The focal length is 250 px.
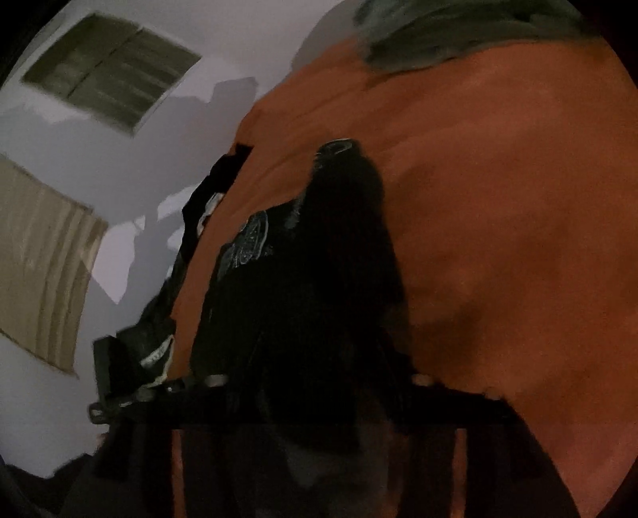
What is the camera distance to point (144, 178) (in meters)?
0.75

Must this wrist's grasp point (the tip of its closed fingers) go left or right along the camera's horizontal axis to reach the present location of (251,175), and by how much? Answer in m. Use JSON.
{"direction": "left", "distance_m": 0.144}

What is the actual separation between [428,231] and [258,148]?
0.52m

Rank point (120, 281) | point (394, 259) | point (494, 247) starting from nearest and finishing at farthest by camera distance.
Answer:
point (494, 247) < point (394, 259) < point (120, 281)

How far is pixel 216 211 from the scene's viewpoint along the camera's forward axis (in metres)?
0.60

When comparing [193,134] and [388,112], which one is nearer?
[388,112]

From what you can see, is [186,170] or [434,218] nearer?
[434,218]

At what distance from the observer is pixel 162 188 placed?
799 millimetres

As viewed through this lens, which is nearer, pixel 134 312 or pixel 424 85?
pixel 424 85

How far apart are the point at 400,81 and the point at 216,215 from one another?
1.700 ft

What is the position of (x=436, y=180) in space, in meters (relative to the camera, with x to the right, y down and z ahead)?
(0.088, -0.065, 0.160)

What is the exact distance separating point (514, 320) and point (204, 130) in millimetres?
1173

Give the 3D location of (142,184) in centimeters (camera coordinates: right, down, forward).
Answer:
(-69.0, -32.7, 74.5)

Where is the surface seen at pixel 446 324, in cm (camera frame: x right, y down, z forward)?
(7.3, 3.2, 12.4)

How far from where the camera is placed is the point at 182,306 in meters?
0.54

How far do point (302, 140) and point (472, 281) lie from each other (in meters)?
0.34

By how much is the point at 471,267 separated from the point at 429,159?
99mm

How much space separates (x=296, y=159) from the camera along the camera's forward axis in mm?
348

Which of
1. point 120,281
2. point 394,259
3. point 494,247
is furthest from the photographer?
point 120,281

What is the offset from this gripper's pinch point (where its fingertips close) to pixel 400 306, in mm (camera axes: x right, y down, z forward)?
(52, -12, 19)

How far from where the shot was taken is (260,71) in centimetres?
72.1

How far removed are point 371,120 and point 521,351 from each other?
0.27 meters

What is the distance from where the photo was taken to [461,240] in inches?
5.27

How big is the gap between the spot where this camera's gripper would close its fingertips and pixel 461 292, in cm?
8.5

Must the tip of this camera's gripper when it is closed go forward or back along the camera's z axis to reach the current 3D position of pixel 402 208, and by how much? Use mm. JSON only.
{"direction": "forward", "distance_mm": 47}

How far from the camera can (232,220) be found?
0.47 metres

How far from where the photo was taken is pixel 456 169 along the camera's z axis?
0.15 m
